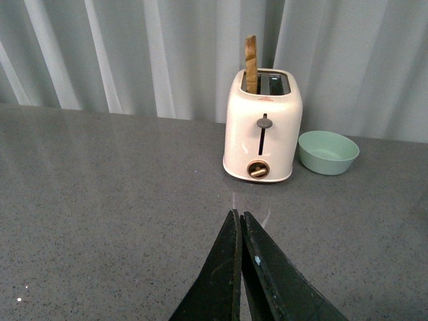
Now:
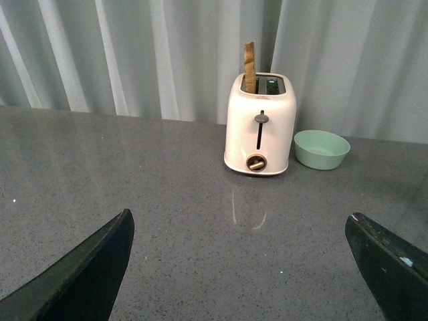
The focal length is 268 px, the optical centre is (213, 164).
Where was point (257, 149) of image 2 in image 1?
[259, 155]
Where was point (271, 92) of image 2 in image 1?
[274, 91]
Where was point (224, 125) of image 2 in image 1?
[223, 124]
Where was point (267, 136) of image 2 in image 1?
[270, 141]
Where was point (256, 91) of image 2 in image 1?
[258, 90]
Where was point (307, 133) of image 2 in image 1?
[312, 134]
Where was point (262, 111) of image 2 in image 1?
[265, 114]
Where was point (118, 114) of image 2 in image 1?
[110, 111]
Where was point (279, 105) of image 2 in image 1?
[283, 108]
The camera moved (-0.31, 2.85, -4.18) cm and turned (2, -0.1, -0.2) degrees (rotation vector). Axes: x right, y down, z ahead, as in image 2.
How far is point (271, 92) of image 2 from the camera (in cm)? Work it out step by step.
Match in image 1: (274, 91)
Lens distortion: small
With the camera's turn undone = (274, 91) rotated by (-2, 0.1, 0.2) degrees = (274, 101)
Parallax in y = 101 - 92 = 9 px, too small to triangulate
Depth: about 51.5 cm
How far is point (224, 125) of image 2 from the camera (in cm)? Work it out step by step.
Match in image 1: (223, 124)
Lens distortion: small
With the camera's turn undone = (223, 124) rotated by (-2, 0.1, 0.2) degrees = (224, 134)
Parallax in y = 134 - 125 = 9 px, too small to triangulate
Depth: about 78.3 cm
